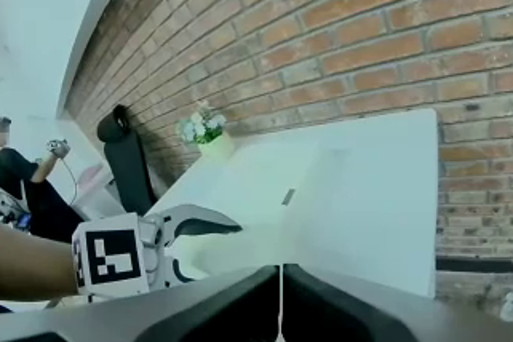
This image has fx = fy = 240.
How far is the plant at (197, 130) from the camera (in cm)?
79.1
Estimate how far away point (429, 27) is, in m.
0.413
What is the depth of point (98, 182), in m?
1.658
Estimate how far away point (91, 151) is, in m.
2.233
